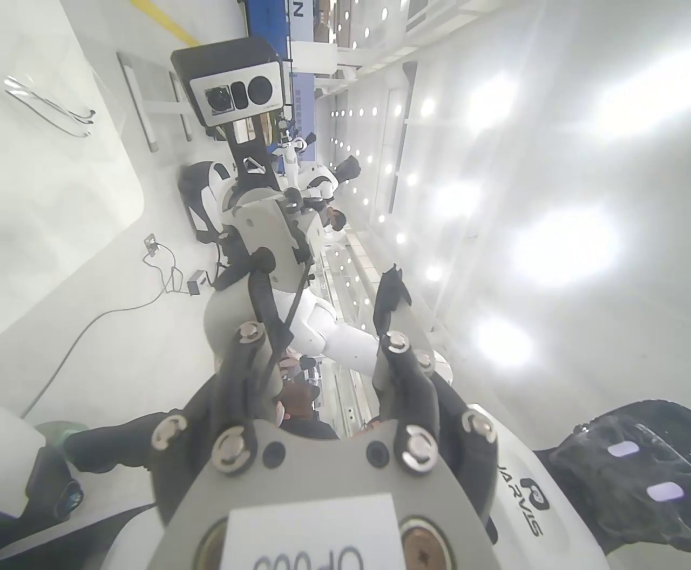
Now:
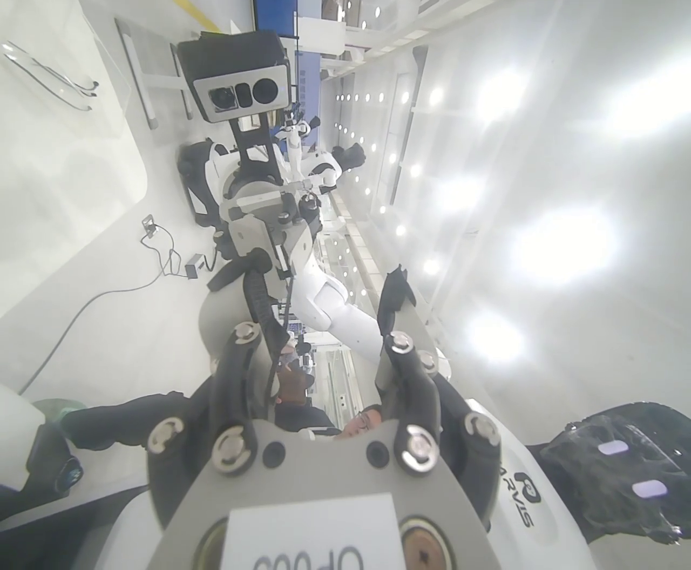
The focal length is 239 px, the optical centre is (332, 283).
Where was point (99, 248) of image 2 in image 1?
[102, 268]
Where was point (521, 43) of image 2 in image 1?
[506, 54]
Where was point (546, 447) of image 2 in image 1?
[554, 452]
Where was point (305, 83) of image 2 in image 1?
[300, 102]
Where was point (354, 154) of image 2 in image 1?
[350, 166]
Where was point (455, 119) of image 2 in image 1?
[447, 128]
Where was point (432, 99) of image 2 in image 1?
[424, 111]
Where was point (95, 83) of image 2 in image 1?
[91, 111]
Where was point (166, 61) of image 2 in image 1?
[165, 88]
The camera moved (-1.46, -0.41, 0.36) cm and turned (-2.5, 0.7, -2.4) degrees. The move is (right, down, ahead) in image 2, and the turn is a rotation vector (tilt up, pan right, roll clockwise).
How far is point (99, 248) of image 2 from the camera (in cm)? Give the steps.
In image 1: (102, 268)
Lens distortion: small
With the camera's turn undone = (102, 268) rotated by (2.5, -0.7, 2.4) degrees = (96, 247)
Parallax in x = 96 - 99 = -3 px, too small to triangulate
Estimated depth ≈ 115.1 cm
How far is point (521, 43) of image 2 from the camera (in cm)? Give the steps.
In image 1: (506, 54)
Lens distortion: small
With the camera's turn undone = (506, 54) rotated by (2.5, -0.7, 2.4) degrees = (519, 43)
Parallax in x = 519 - 521 = -2 px, too small to triangulate
Estimated depth ≈ 353.1 cm
